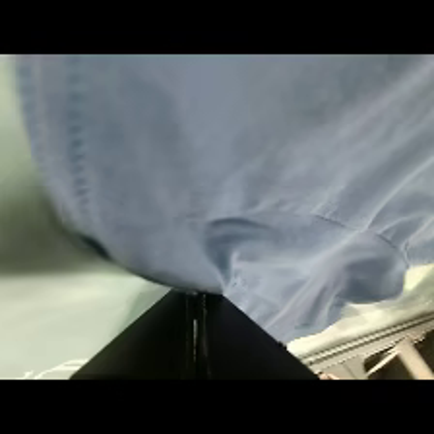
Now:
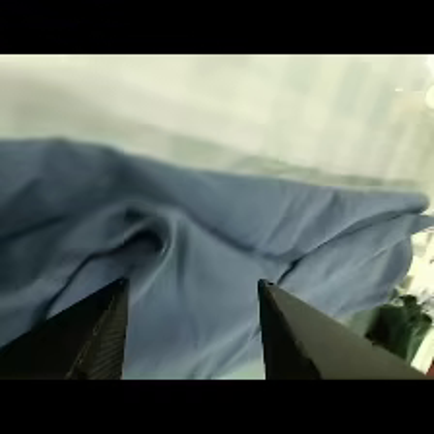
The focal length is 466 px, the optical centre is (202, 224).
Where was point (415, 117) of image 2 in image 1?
out of view
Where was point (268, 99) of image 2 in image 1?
out of view
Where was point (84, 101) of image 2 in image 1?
out of view
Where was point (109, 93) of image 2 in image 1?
out of view
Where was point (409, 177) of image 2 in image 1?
out of view
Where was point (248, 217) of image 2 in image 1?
out of view
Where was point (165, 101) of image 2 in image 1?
out of view
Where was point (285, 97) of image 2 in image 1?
out of view
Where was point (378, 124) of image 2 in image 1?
out of view
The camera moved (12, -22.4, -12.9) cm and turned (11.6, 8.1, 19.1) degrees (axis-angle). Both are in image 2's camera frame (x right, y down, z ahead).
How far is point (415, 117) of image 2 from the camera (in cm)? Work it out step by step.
Same point in image 1: out of view, so can't triangulate
Estimated depth ≈ 49.2 cm
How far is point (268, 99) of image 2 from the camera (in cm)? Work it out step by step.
Same point in image 1: out of view, so can't triangulate
Estimated depth ≈ 27.6 cm
